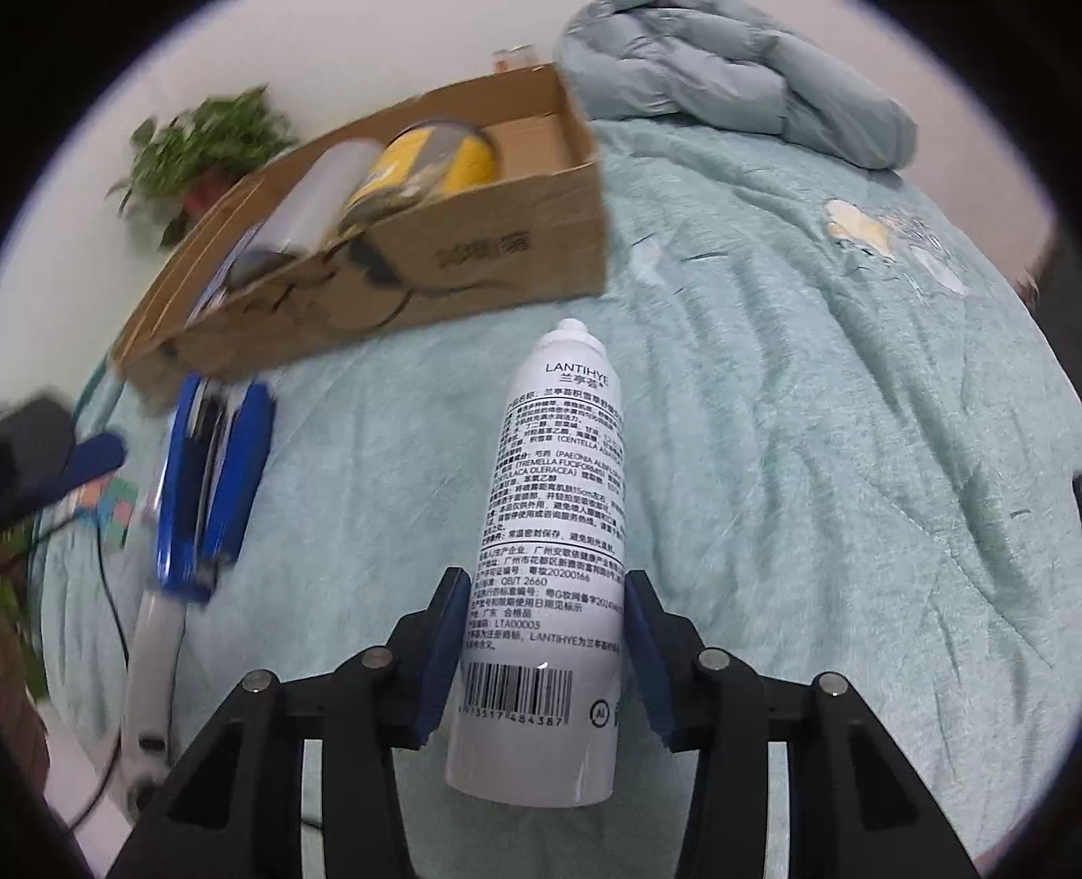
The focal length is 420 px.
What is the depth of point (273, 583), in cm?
16.6
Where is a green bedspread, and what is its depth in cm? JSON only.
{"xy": [812, 439], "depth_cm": 14.8}
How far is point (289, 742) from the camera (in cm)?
5.8
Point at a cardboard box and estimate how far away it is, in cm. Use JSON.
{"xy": [379, 270], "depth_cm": 18.0}
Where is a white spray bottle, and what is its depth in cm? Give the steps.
Location: (552, 535)
Edges: (479, 557), (627, 570)
Size in pixels = √((627 - 479)² + (570 - 557)²) = 149 px
Physical size ≈ 4.2 cm
Depth = focal length · physical size / size in pixels = 420 · 4.2 / 149 = 11.8 cm
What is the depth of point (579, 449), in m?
0.127
